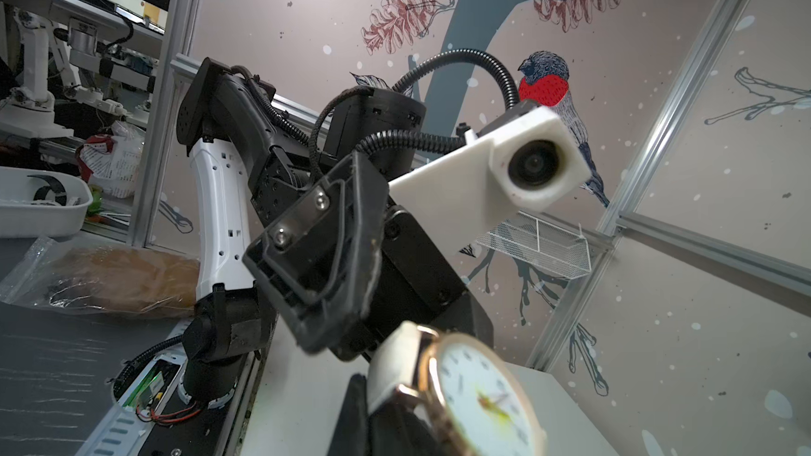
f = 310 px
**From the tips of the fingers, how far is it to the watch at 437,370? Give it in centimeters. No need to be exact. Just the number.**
3

